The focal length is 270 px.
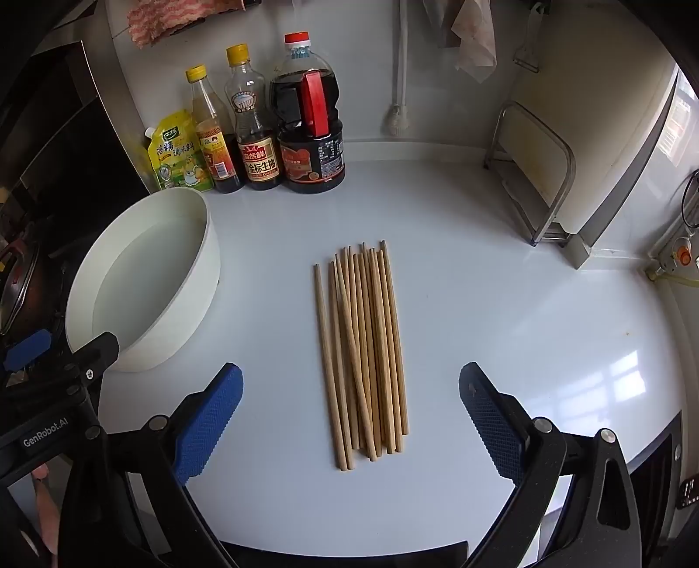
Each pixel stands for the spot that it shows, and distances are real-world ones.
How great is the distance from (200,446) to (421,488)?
0.739 ft

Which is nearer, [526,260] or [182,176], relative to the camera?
[526,260]

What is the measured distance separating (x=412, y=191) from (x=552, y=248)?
0.258 meters

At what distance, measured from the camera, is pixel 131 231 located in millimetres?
347

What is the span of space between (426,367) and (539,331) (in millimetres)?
164

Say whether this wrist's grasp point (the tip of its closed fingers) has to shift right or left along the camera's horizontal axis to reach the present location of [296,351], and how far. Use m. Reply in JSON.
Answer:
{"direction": "left", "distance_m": 0.060}

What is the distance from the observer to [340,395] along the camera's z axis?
0.830ft

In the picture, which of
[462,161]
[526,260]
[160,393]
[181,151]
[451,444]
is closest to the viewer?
[451,444]

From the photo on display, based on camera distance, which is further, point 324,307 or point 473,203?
point 473,203

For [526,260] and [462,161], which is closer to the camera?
[526,260]

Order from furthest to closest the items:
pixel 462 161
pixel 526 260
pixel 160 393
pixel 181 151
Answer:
pixel 462 161
pixel 181 151
pixel 526 260
pixel 160 393

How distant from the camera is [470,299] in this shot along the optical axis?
1.008ft

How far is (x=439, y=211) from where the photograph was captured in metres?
0.385

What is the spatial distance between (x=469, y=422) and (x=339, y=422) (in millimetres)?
133

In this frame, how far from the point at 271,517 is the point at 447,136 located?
24.55 inches

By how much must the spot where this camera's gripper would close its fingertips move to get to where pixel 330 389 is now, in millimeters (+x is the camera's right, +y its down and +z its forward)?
(-22, 55, 127)

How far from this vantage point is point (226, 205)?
1.365 feet

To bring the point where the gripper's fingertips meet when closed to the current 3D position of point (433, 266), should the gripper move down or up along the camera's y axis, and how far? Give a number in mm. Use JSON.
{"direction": "up", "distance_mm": 76}

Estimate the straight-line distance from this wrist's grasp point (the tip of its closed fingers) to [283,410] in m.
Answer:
0.161

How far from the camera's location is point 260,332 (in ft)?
0.968

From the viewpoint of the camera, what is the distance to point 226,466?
0.713ft

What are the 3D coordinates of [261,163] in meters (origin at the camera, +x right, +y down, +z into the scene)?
(-0.145, -0.216, 0.377)

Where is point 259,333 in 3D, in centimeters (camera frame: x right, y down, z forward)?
(-10.5, 4.1, 29.4)

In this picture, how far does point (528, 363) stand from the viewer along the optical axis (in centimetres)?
26.1

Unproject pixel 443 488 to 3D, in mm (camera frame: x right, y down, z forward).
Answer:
(90, 187, 204)

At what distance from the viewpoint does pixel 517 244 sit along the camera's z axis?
35.0 centimetres

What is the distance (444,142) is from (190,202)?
1.504 feet
